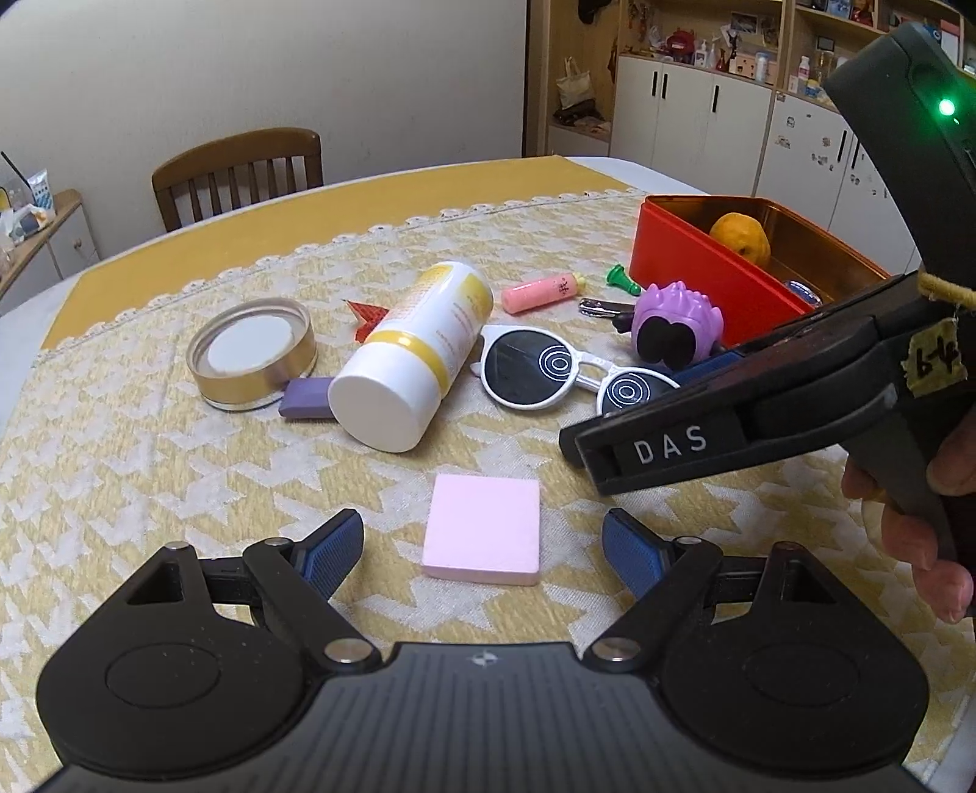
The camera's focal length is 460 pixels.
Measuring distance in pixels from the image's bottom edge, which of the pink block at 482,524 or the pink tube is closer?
the pink block
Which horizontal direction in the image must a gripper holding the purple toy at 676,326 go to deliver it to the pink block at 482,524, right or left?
left
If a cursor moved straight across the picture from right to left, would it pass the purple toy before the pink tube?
yes
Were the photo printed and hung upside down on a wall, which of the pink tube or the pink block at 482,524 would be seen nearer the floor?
the pink tube
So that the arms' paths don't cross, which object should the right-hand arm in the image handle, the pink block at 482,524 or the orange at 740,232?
the orange
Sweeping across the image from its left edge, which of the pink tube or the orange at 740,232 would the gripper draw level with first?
the pink tube
